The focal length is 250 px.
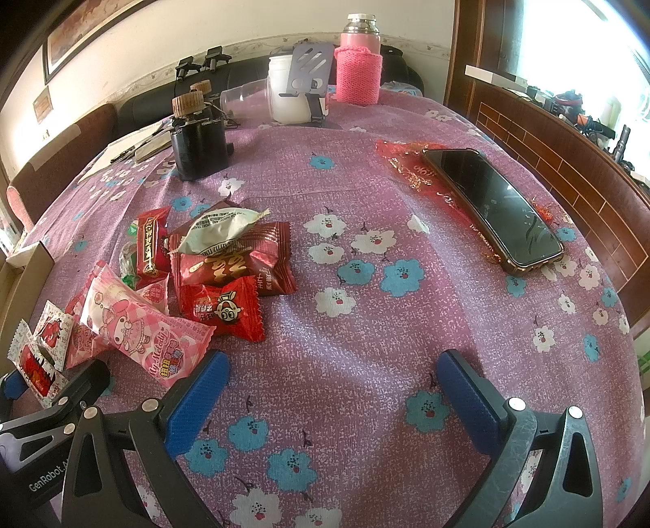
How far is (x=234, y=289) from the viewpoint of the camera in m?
0.118

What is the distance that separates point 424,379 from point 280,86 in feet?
1.100

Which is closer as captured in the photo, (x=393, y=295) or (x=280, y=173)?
(x=393, y=295)

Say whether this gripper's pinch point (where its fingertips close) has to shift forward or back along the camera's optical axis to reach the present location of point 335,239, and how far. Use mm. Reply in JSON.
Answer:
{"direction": "forward", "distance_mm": 31}

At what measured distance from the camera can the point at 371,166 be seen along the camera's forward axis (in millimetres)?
220

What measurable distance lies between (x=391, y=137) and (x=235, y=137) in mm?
193

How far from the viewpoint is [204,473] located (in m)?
0.077

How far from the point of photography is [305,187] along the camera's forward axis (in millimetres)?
197

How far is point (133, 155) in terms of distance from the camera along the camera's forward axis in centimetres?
30.3

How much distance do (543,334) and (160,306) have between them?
237 mm

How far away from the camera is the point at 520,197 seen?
19.0 centimetres

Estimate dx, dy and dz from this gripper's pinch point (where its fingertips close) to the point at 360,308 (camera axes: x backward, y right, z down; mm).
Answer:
(-2, 14, -22)

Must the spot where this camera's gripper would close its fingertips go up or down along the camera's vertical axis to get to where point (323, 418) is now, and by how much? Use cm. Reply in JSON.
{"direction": "down", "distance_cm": 2.3}

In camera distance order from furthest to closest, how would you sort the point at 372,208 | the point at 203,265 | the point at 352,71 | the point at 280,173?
the point at 352,71
the point at 280,173
the point at 372,208
the point at 203,265

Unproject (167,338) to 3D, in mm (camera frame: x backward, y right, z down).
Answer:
(-100, -79, 27)

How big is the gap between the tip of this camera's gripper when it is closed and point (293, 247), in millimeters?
68

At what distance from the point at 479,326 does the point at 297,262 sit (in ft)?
0.371

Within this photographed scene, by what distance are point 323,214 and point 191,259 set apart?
95 millimetres

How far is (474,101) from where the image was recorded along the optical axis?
2.875ft

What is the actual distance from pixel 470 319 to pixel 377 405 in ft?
0.233

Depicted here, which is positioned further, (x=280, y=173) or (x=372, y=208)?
(x=280, y=173)

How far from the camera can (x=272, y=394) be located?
10.4cm

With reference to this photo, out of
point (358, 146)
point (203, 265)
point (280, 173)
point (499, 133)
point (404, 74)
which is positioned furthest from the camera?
point (404, 74)

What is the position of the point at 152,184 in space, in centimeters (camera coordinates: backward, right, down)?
(-22.4, -21.0, -11.3)

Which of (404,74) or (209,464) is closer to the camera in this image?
(209,464)

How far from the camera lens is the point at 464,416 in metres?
0.076

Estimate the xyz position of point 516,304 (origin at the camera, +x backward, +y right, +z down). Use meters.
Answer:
(-0.132, 0.121, 0.015)
